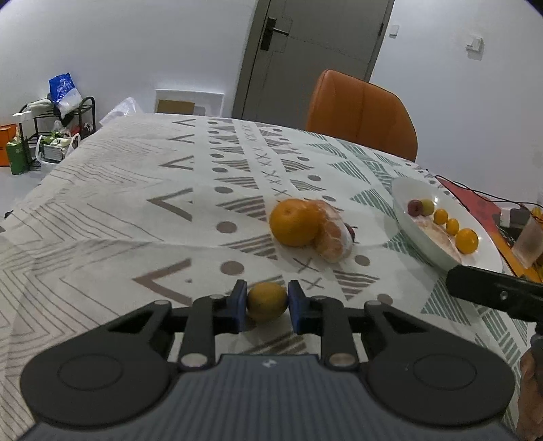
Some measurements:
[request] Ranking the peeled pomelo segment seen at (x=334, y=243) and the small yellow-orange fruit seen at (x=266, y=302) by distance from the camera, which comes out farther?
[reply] The peeled pomelo segment.
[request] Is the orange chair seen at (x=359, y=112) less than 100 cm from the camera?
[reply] Yes.
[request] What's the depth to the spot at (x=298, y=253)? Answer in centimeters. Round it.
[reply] 22 cm.
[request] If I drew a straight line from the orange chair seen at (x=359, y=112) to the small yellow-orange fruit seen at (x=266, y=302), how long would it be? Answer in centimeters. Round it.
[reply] 80 cm.
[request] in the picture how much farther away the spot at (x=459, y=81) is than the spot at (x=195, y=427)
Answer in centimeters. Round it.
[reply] 73 cm.
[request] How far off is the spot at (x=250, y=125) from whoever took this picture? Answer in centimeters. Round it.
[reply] 45 cm.
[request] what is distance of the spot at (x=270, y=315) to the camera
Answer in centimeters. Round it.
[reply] 13 cm.
